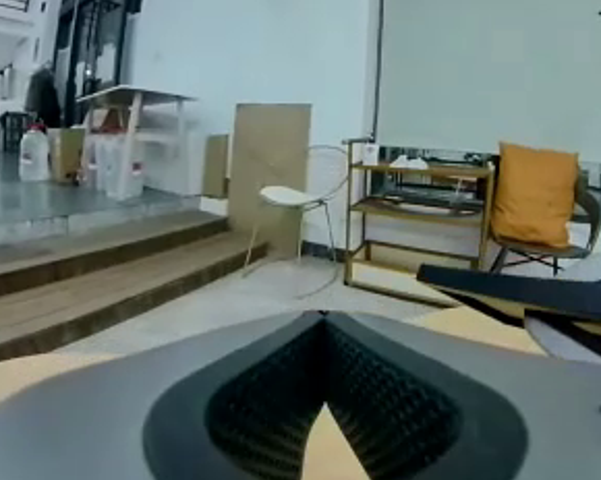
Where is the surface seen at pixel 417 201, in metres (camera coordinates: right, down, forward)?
(0.711, -0.215, 1.826)

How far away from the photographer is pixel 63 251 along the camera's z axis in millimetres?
1343

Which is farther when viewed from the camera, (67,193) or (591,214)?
(67,193)

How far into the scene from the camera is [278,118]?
197.6 cm

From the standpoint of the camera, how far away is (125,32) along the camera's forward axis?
311.1 cm

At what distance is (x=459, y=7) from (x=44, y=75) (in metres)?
5.794

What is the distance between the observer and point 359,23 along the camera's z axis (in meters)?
1.558

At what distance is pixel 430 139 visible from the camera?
1.741 m

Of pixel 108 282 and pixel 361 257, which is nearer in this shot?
pixel 108 282

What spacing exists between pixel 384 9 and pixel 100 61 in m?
3.959

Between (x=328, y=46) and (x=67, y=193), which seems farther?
(x=67, y=193)

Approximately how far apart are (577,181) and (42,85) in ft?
21.176

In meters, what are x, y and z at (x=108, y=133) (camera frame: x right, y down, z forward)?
(-1.514, -0.761, 2.157)

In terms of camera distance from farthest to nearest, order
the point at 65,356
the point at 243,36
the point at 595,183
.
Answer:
the point at 243,36 → the point at 595,183 → the point at 65,356

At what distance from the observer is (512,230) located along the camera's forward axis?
4.159 ft

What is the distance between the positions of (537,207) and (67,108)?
5.971 metres

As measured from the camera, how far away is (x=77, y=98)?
3.941 metres

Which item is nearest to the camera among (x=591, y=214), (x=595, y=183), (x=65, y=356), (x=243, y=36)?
(x=65, y=356)

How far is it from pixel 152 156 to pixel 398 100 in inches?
78.41

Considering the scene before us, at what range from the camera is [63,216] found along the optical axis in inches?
60.77

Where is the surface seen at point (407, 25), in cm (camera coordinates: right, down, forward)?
(67.7, -133.2, 159.8)

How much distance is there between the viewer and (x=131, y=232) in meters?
1.717

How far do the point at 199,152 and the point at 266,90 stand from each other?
74.4 centimetres
